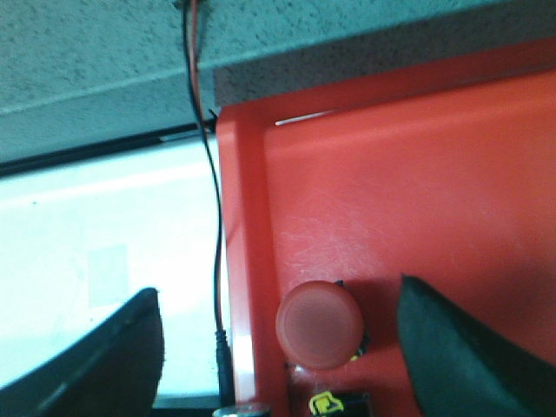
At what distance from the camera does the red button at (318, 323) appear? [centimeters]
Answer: Around 18.7 centimeters
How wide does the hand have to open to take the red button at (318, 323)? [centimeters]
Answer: Around 3.9 centimeters
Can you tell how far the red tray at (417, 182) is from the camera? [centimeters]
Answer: Around 26.4 centimeters
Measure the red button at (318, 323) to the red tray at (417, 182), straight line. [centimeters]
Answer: Around 12.2 centimeters
